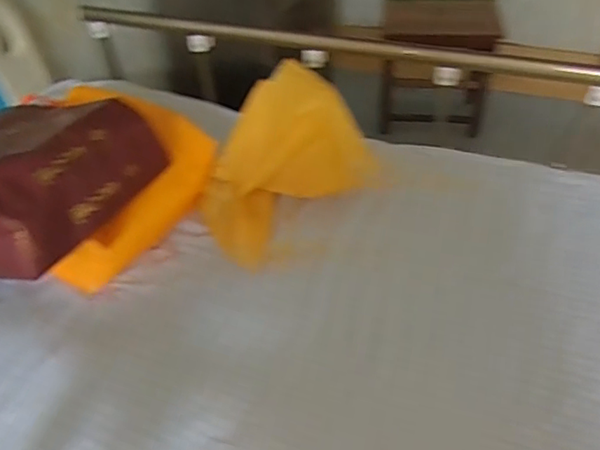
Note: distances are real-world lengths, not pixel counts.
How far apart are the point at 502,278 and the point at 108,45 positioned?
1053 millimetres

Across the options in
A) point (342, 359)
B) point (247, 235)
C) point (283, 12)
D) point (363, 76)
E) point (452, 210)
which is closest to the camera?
point (342, 359)

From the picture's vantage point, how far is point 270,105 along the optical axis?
94.8 centimetres

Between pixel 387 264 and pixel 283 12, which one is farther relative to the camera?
pixel 283 12

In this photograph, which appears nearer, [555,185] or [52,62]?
[555,185]

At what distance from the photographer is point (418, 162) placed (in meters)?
1.118

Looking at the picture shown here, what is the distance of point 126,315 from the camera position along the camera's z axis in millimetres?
870

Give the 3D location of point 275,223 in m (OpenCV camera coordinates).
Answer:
(-0.043, -0.002, 0.995)

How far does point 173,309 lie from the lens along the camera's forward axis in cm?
87.3

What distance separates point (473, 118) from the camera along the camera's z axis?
218.0 cm

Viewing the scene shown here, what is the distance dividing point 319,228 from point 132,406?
0.426m

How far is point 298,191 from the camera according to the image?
3.173 ft

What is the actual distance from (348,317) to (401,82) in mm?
1569

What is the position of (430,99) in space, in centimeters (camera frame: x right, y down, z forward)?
(52.1, -50.2, 222.1)

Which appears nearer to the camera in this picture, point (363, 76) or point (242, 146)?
point (242, 146)

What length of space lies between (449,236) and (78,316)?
2.082ft

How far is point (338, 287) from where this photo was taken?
88.6 centimetres

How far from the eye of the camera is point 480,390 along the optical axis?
77.1cm

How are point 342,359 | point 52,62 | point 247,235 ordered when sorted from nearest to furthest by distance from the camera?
point 342,359
point 247,235
point 52,62

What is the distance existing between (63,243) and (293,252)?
14.17 inches

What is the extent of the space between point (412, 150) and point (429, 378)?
21.06 inches

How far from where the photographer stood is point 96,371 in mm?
800

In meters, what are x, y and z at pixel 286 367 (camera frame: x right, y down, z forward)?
(-0.019, 0.201, 0.784)
